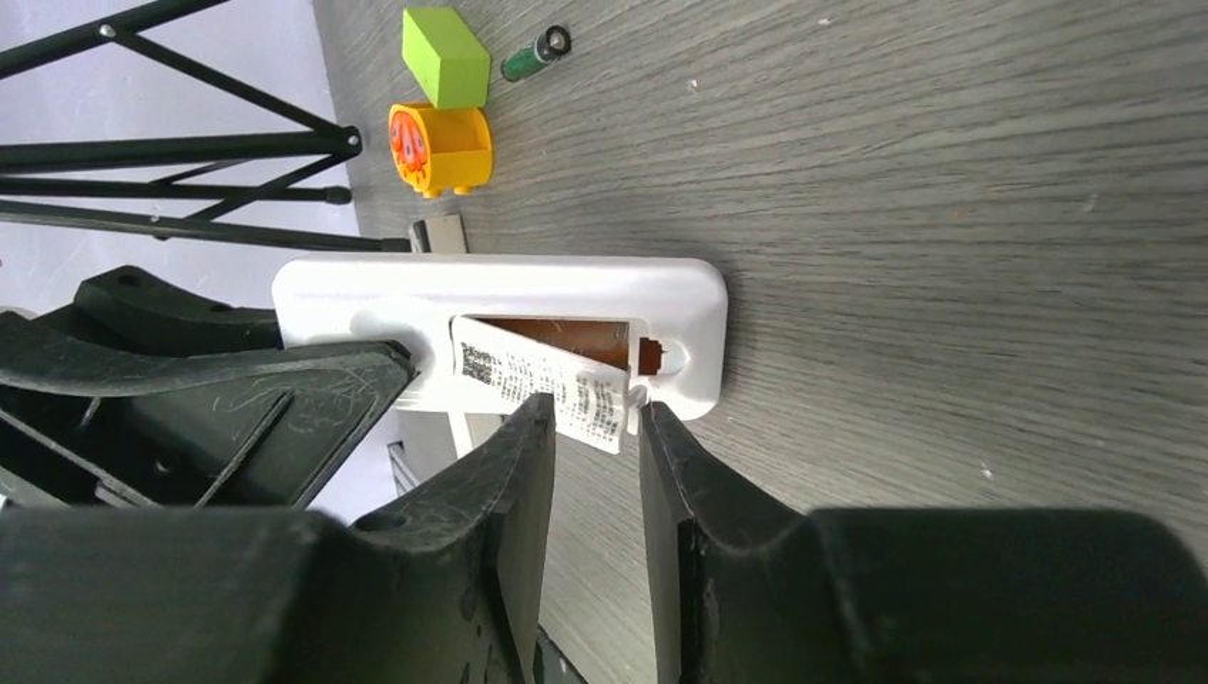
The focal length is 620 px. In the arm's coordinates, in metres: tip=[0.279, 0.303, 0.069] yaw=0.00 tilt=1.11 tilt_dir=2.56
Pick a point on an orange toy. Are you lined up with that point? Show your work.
Orange toy: at (442, 150)
Spot straight below the gripper: (761, 369)
Gap right in the image ≈ -0.178 m
Gap up in the image ≈ 0.051 m
Image right, in the arm's axes = (cos(yaw), sin(yaw)) = (cos(0.00), sin(0.00)) = (1.000, 0.000)
Image up, in the arm's axes = (-sin(yaw), cos(yaw)) = (0.000, 1.000)
Move = gap right × image right + gap up × image up = -0.178 × (1.000, 0.000) + 0.051 × (0.000, 1.000) = (-0.178, 0.051) m
Goal = tip + move = (0.279, 0.303) + (-0.178, 0.051) = (0.101, 0.354) m
Length of the move = √((-0.178)² + 0.051²) = 0.185 m
Lined up (within 0.02 m)? 0.185 ≥ 0.02, so no
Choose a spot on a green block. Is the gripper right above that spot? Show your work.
Green block: at (446, 57)
Spot straight below the gripper: (761, 369)
Gap right in the image ≈ -0.170 m
Gap up in the image ≈ 0.090 m
Image right, in the arm's axes = (cos(yaw), sin(yaw)) = (cos(0.00), sin(0.00)) = (1.000, 0.000)
Image up, in the arm's axes = (-sin(yaw), cos(yaw)) = (0.000, 1.000)
Move = gap right × image right + gap up × image up = -0.170 × (1.000, 0.000) + 0.090 × (0.000, 1.000) = (-0.170, 0.090) m
Goal = tip + move = (0.279, 0.303) + (-0.170, 0.090) = (0.109, 0.393) m
Length of the move = √((-0.170)² + 0.090²) = 0.192 m
Lined up (within 0.02 m)? 0.192 ≥ 0.02, so no
